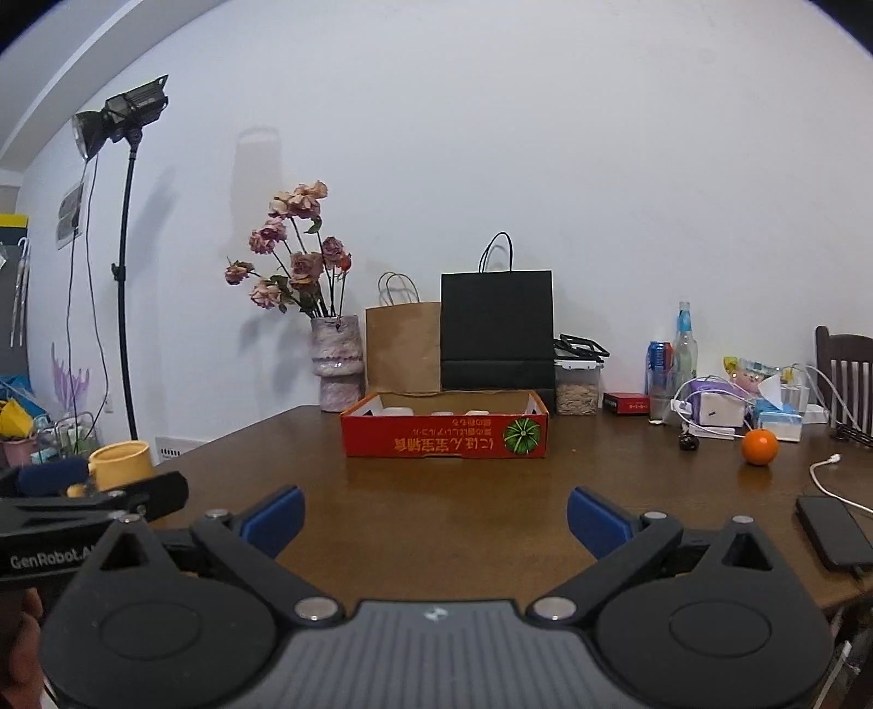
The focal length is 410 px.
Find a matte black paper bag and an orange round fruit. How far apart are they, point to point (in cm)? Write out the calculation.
Matte black paper bag: pixel (497, 330), depth ≈ 87.6 cm
Orange round fruit: pixel (759, 446), depth ≈ 46.9 cm
Offset in the image plane ≈ 41.7 cm
Depth offset = 87.6 - 46.9 = 40.7 cm
Straight-line distance = sqrt(offset in the image plane^2 + depth offset^2) = sqrt(41.7^2 + 40.7^2) = 58.3 cm
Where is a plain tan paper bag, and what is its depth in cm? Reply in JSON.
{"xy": [402, 349], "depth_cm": 97.8}
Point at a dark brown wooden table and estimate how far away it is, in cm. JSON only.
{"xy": [491, 508], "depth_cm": 45.0}
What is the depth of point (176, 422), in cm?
128.9
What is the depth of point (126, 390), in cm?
89.1
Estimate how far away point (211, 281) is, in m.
1.15
